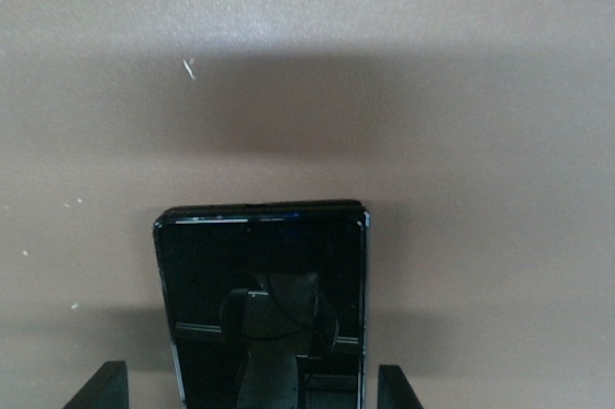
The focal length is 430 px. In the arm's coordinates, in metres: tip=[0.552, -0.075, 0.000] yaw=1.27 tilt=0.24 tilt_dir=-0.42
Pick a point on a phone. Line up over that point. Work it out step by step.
Phone: at (265, 333)
Going straight down, the gripper lands at: (257, 374)
Gap right in the image: about 0.005 m
Gap up in the image: about 0.022 m
Image right, in the arm's axes = (cos(yaw), sin(yaw)) = (cos(1.27), sin(1.27)) = (0.296, 0.955)
Image up, in the arm's axes = (-sin(yaw), cos(yaw)) = (-0.955, 0.296)
Move = gap right * image right + gap up * image up = 0.005 * (0.296, 0.955) + 0.022 * (-0.955, 0.296) = (-0.020, 0.011) m
New position = tip + move = (0.552, -0.075) + (-0.020, 0.011) = (0.532, -0.064) m
Distance to move = sqrt((-0.020)^2 + 0.011^2) = 0.023 m
Lined up already (within 0.02 m)? 0.023 >= 0.02, so no
